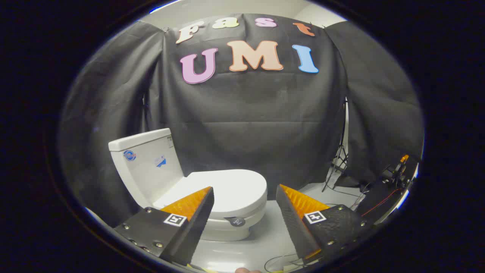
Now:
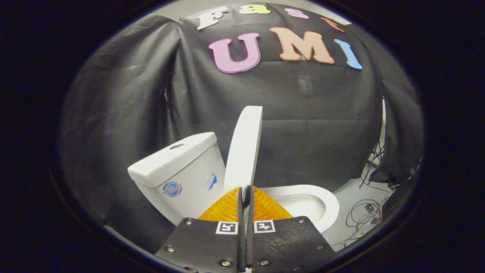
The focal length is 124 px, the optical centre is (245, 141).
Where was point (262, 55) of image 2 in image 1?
[217, 68]
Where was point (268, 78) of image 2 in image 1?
[218, 88]
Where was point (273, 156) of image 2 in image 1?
[220, 153]
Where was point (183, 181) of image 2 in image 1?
[137, 152]
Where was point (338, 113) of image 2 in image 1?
[281, 115]
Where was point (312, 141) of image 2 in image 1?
[254, 141]
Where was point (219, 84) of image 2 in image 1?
[183, 93]
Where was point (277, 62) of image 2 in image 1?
[228, 73]
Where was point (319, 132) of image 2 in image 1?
[260, 133]
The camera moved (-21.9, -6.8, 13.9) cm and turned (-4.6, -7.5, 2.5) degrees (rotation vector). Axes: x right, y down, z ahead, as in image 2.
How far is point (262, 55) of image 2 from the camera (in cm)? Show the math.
In image 1: (217, 68)
Lens distortion: too large to triangulate
Depth ≈ 52.6 cm
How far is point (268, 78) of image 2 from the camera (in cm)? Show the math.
In image 1: (218, 88)
Lens distortion: too large to triangulate
Depth ≈ 57.8 cm
